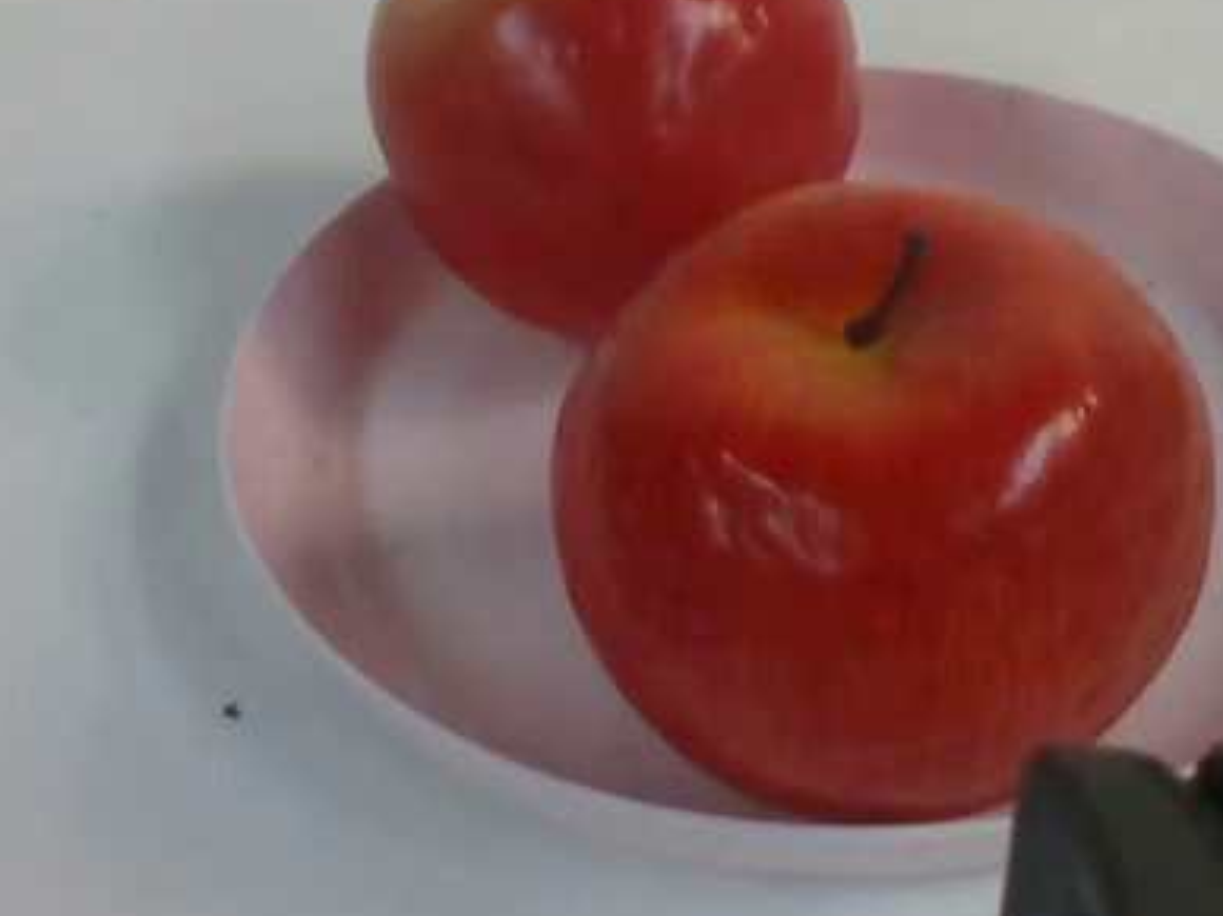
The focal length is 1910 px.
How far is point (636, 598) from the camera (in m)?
0.249
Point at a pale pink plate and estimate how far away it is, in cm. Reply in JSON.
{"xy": [387, 409], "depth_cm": 32.6}
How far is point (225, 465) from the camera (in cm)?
29.9
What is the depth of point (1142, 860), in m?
0.095
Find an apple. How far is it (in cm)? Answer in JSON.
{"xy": [886, 481], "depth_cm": 23.1}
